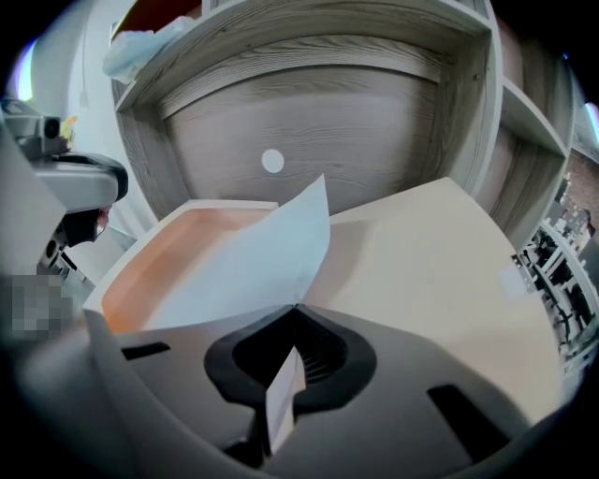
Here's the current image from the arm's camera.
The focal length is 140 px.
> Is the gap between the camera and the point at (378, 234) smaller than 65 mm?
no
> Depth-wise, which is further back, the point at (205, 185) or the point at (397, 227)?
point at (205, 185)
> Find which of the point at (357, 156) and the point at (172, 194) lies farther from the camera.
point at (172, 194)
> Tell me how far into the scene the point at (274, 111) sits, measured from the camera. I need it in mm. Digits only.
204
> How far is the point at (202, 184) from where the picture was taken in mm? Digits only.
345
> If I drew a straight line from the point at (274, 111) to the point at (378, 234), how long would it be in mm? Digits only.
267
